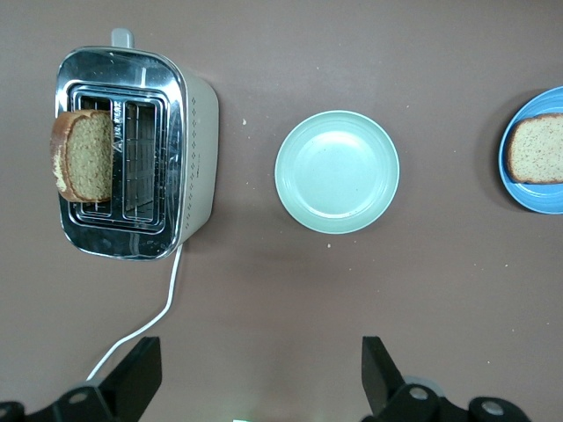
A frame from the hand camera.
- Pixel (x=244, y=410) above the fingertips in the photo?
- No.
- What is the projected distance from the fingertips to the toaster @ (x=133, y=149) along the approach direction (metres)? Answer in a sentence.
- Counting only the direction the gripper points, the toaster @ (x=133, y=149) is ahead of the jaw tips by 0.258 m.
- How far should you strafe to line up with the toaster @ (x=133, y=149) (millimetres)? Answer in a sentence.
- Lining my fingers up with the toaster @ (x=133, y=149) takes a sideways move of 173 mm left.
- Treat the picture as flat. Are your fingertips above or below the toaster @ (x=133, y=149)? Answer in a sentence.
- In the picture, the fingertips are below the toaster @ (x=133, y=149).
